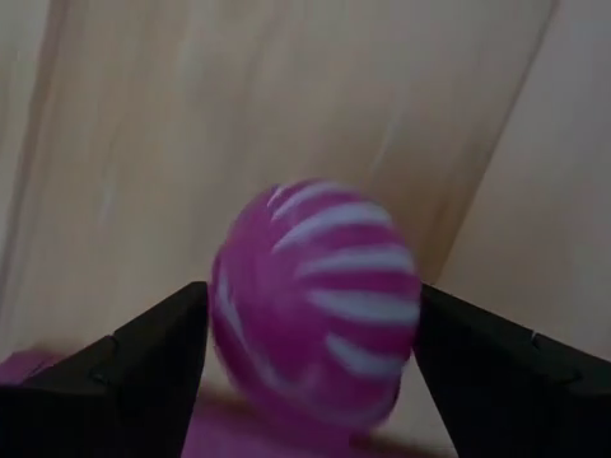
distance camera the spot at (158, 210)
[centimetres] About 12.8 cm.
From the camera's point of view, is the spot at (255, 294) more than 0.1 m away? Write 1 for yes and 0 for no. 0
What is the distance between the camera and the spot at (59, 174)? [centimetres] About 13.0 cm.
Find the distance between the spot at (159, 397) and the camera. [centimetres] About 7.0 cm.
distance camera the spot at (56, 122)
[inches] About 5.0 in.
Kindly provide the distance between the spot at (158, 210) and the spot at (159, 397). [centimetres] About 7.1 cm.
